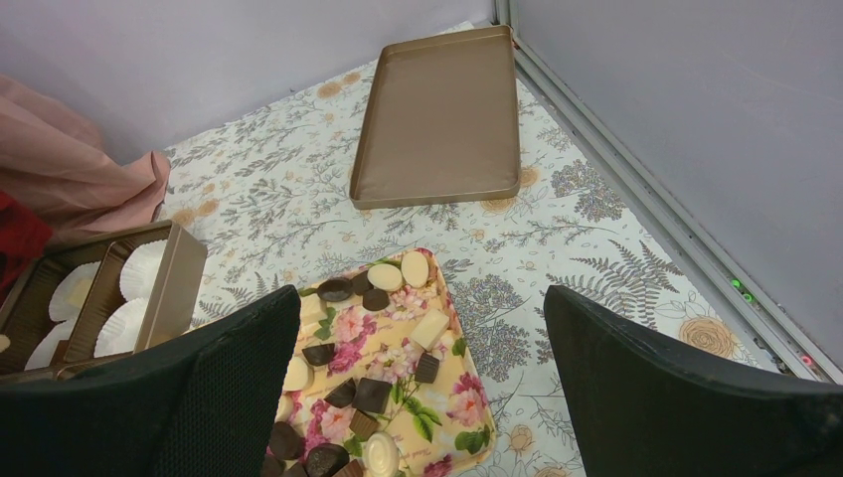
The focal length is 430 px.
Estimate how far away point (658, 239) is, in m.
0.418
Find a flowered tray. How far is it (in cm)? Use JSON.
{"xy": [437, 421], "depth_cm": 36.3}
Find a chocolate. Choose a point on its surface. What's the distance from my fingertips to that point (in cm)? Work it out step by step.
Where the fingertips would meet: pixel (423, 296), depth ~ 14.9 cm
Chocolate: pixel (373, 390), depth ~ 37.1 cm
Forward = object depth - fingertip depth = 37.1 - 14.9 = 22.2 cm
Right of the fingertips ~ -4.5 cm
Down from the fingertips ~ 10.9 cm
Straight-line distance = sqrt(forward**2 + right**2 + down**2) = sqrt(22.2**2 + (-4.5)**2 + 10.9**2) = 25.1 cm
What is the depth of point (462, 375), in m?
0.379
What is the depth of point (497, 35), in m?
0.635
